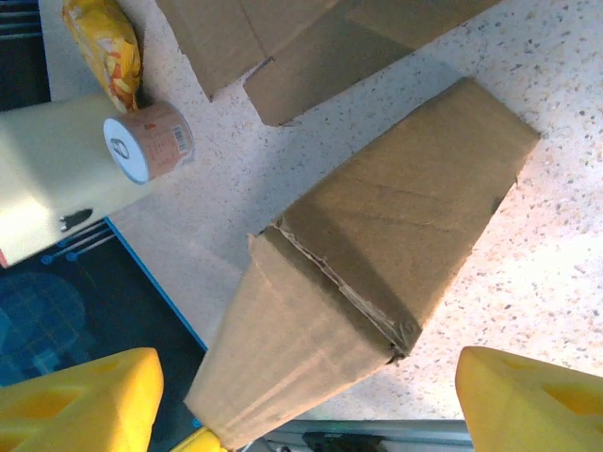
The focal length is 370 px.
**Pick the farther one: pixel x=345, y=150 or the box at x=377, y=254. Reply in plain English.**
For pixel x=345, y=150 versus the box at x=377, y=254, the deeper object is pixel x=345, y=150.

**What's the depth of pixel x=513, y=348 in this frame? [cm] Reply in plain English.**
Relative to the camera, pixel x=513, y=348 sits at a depth of 26.3cm.

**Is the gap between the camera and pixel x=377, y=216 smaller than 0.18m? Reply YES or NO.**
YES

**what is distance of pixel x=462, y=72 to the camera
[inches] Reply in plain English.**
From where the picture was taken, pixel x=462, y=72 is about 7.9in away.

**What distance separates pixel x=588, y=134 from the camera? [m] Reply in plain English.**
The depth of pixel x=588, y=134 is 0.176m.

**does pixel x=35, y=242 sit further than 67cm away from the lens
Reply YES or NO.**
NO

